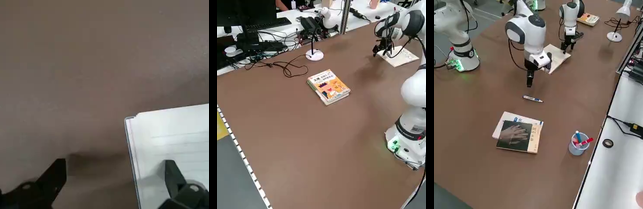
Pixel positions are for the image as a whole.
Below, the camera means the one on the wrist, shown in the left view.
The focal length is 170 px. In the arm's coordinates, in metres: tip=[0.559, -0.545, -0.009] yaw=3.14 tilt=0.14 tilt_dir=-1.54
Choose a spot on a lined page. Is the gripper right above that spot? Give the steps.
Lined page: at (203, 139)
Going straight down, the gripper lands at: (116, 161)
Gap right in the picture ≈ 0.074 m
Gap up in the picture ≈ 0.023 m
Picture right, in the arm's axes = (cos(yaw), sin(yaw)) = (cos(3.14), sin(3.14)) = (-1.000, 0.002)
Picture up, in the arm's axes = (-sin(yaw), cos(yaw)) = (-0.002, -1.000)
Move = gap right × picture right + gap up × picture up = 0.074 × (-1.000, 0.002) + 0.023 × (-0.002, -1.000) = (-0.074, -0.023) m
New position = tip + move = (0.559, -0.545) + (-0.074, -0.023) = (0.485, -0.568) m
Length of the move = √((-0.074)² + (-0.023)²) = 0.077 m
Lined up (within 0.02 m)? 0.077 ≥ 0.02, so no
